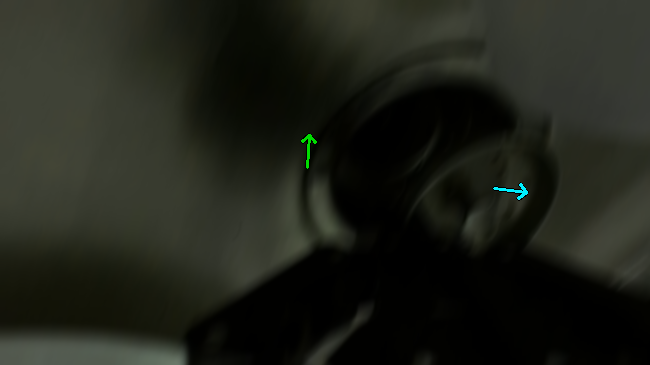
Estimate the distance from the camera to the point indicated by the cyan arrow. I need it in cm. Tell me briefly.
Looks like 16.1 centimeters.
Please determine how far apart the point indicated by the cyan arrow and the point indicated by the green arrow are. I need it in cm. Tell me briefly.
Looks like 9.9 centimeters.
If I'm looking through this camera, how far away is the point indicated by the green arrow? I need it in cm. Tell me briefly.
Looks like 13.2 centimeters.
